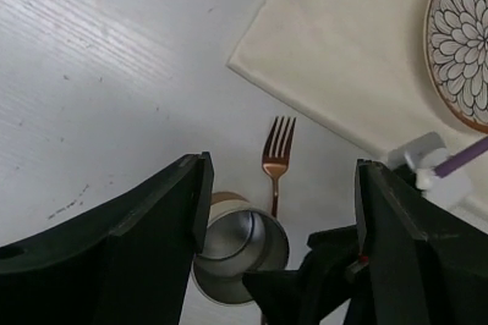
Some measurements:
how far from the shiny copper fork at (277, 152) are the gripper tips right now
Answer in centimeters. Number only.
30.4

How far is the fingertip position from the small metal cup at (246, 238) (centimeters)? Number only.
29.3

